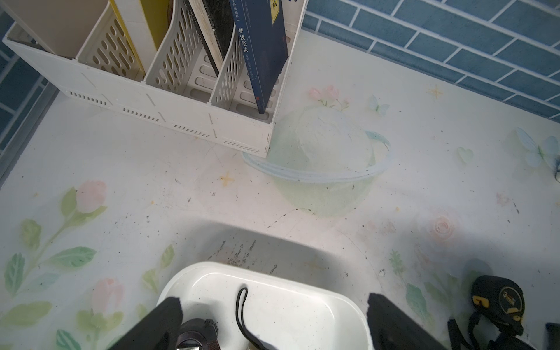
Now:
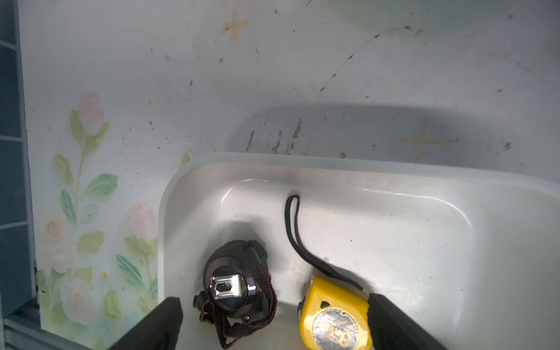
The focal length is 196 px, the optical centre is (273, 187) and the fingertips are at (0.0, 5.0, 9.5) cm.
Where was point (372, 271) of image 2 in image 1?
[284, 344]
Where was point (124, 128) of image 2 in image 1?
[121, 215]
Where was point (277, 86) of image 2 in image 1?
[244, 218]
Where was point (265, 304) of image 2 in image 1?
out of view
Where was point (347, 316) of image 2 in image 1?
out of view
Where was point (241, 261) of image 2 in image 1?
[203, 336]
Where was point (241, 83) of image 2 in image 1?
[223, 210]
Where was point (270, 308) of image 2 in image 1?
out of view
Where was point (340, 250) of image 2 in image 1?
[267, 329]
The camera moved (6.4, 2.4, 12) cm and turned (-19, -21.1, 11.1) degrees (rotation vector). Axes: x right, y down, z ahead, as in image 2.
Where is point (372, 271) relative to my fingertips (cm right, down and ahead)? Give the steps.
Same point in image 1: (284, 344)
Lens distortion: small, but non-square pixels can throw off triangulation
Depth by eye: about 17.0 cm
Right of the camera: about 8.6 cm
Down from the camera: about 6.8 cm
From the fingertips = (right, down, depth) - fingertips = (8.6, 6.8, 17.0) - (0.0, 5.0, 9.5) = (8.6, 1.8, 7.5) cm
Between the fingers? no
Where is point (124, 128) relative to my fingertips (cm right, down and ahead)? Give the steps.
Same point in image 1: (121, 215)
Lens distortion: small
Without the rotation = (121, 215) rotated by (19, 21.1, -11.1) degrees = (216, 167)
Disparity in x = 216 - 124 = 92 px
Pixels from centre = 216 - 273 = -57 px
Depth = (focal length * move right - pixels from centre * move ahead) / disparity = (196 * 6.4 - (-57) * 12) / 92 = (1254.4 - (-684)) / 92 = 1938.4 / 92 = 21.1 cm
Right of the camera: about -16.0 cm
Down from the camera: about -6.0 cm
From the fingertips = (right, down, depth) - fingertips = (-16.0, -6.0, 21.1) - (0.0, 5.0, 9.5) = (-16.0, -11.0, 11.6) cm
Between the fingers? no
